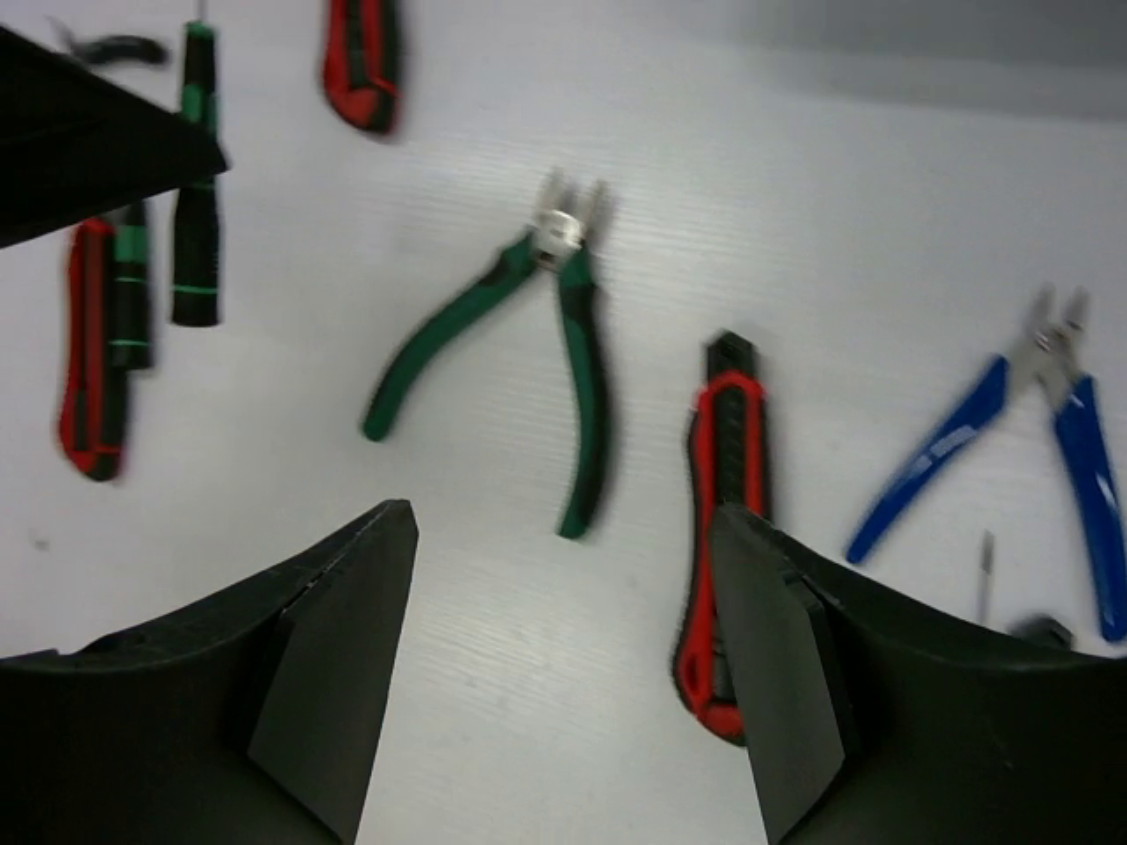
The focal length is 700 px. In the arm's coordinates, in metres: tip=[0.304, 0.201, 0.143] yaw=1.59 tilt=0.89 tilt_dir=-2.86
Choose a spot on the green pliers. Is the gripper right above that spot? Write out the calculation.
Green pliers: at (553, 245)
Where the gripper would land: (670, 469)
Gap right in the picture ≈ -0.046 m
Gap up in the picture ≈ 0.093 m
Picture right, in the arm's axes = (cos(yaw), sin(yaw)) = (cos(1.59), sin(1.59)) = (-0.019, 1.000)
Picture up, in the arm's axes = (-sin(yaw), cos(yaw)) = (-1.000, -0.019)
Move = gap right * picture right + gap up * picture up = -0.046 * (-0.019, 1.000) + 0.093 * (-1.000, -0.019) = (-0.092, -0.048) m
Goal = tip + move = (0.304, 0.201) + (-0.092, -0.048) = (0.212, 0.153) m
Distance to move = sqrt((-0.092)^2 + (-0.048)^2) = 0.104 m
Lined up (within 0.02 m)? 0.104 >= 0.02, so no
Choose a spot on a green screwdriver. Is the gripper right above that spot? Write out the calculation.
Green screwdriver: at (198, 203)
Where the gripper would land: (670, 469)
Gap right in the picture ≈ -0.146 m
Gap up in the picture ≈ 0.096 m
Picture right, in the arm's axes = (cos(yaw), sin(yaw)) = (cos(1.59), sin(1.59)) = (-0.019, 1.000)
Picture up, in the arm's axes = (-sin(yaw), cos(yaw)) = (-1.000, -0.019)
Move = gap right * picture right + gap up * picture up = -0.146 * (-0.019, 1.000) + 0.096 * (-1.000, -0.019) = (-0.093, -0.148) m
Goal = tip + move = (0.304, 0.201) + (-0.093, -0.148) = (0.211, 0.053) m
Distance to move = sqrt((-0.093)^2 + (-0.148)^2) = 0.175 m
Lined up (within 0.02 m)? 0.175 >= 0.02, so no
